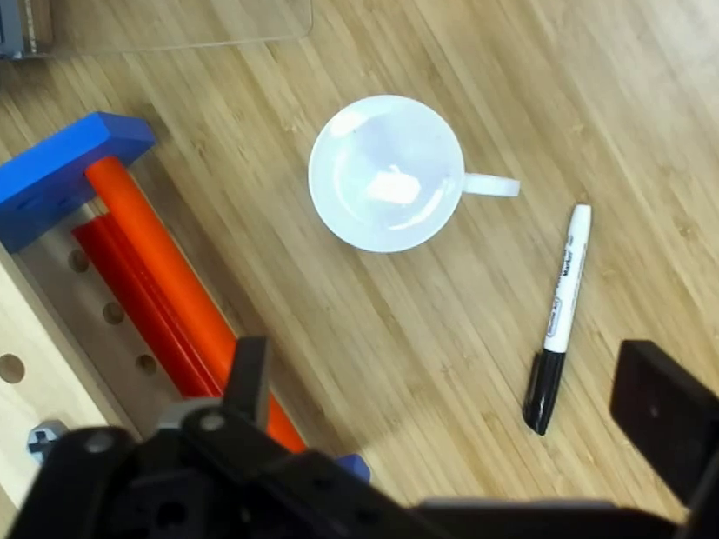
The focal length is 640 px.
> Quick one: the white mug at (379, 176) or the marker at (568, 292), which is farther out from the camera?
the marker
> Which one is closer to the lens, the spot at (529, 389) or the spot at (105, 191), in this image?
Going with the spot at (105, 191).
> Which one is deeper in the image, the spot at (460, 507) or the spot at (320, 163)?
The spot at (320, 163), by depth.
